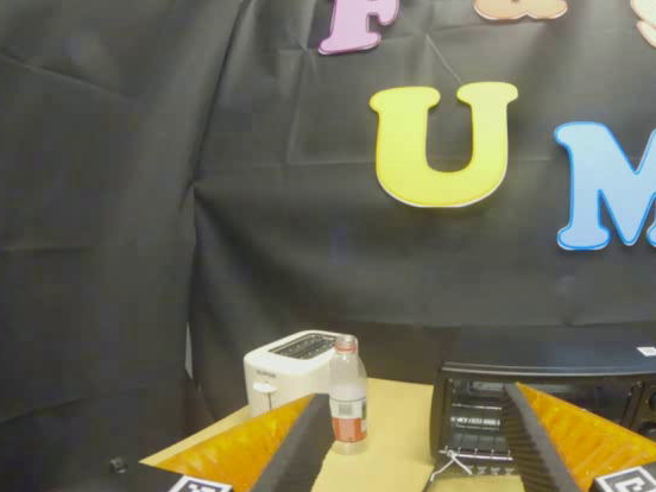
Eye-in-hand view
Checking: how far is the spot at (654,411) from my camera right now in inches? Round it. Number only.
13
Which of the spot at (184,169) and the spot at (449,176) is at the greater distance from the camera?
spot at (184,169)
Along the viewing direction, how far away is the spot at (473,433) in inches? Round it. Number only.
21
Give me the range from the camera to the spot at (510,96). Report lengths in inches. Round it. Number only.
29
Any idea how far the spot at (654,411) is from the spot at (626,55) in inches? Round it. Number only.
37
